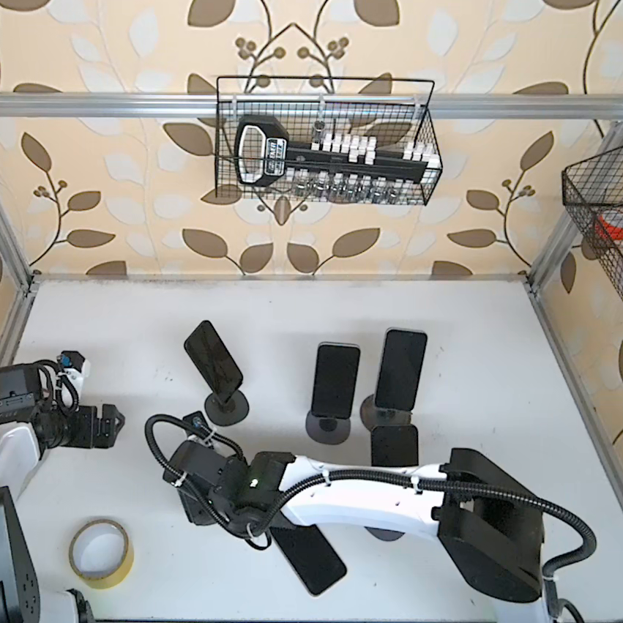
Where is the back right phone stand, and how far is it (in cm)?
(373, 416), 99.4 cm
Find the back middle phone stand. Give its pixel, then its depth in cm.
(329, 430), 98.8 cm
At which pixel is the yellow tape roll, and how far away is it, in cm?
(113, 580), 82.2 cm
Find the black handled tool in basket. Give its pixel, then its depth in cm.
(265, 154), 85.8 cm
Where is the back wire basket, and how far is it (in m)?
(349, 140), 0.825 m
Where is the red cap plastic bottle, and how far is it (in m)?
(610, 222), 0.884 m
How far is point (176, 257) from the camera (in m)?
1.215
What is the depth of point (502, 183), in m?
1.068
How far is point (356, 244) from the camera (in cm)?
118.8
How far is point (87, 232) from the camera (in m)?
1.163
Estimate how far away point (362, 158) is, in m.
0.836
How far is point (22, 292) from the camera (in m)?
1.262
